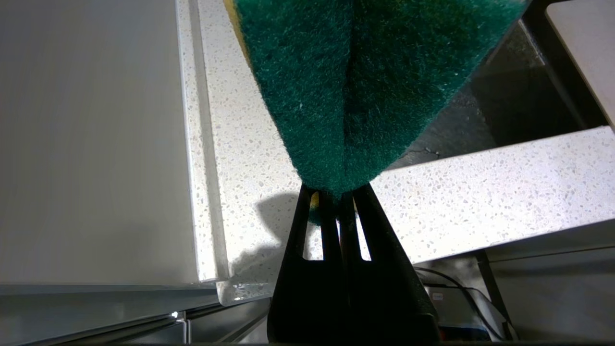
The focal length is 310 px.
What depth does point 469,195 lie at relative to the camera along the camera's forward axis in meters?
0.301

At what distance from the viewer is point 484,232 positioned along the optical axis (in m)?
0.287

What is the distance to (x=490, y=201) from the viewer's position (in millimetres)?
301

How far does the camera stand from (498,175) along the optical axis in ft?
1.022

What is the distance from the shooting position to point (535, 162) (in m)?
0.316

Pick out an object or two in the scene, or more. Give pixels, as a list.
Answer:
- raised ledge [203, 143]
- green scouring sponge [364, 81]

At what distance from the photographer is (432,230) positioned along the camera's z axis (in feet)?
0.896

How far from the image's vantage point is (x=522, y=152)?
320 mm
